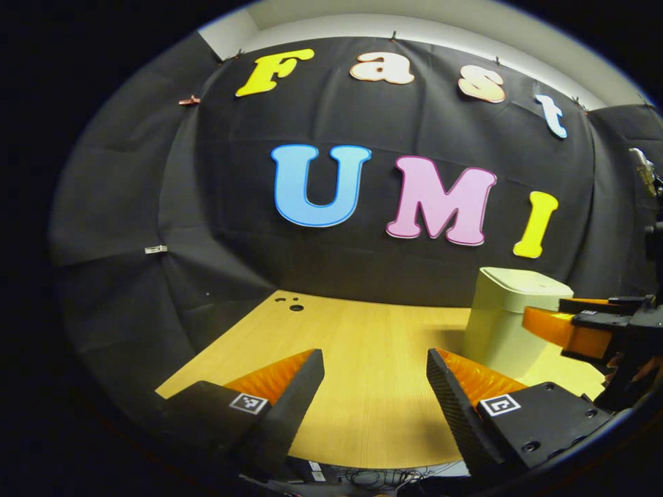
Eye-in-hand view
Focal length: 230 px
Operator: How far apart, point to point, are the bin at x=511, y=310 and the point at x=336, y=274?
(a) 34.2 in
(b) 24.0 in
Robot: b
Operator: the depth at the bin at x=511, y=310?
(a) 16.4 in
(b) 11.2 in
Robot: b
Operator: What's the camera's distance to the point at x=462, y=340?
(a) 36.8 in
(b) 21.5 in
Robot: b
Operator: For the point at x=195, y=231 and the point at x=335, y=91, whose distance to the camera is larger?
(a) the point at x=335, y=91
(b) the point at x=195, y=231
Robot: b
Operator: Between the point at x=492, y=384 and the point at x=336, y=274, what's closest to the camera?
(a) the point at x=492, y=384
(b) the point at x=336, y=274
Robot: a
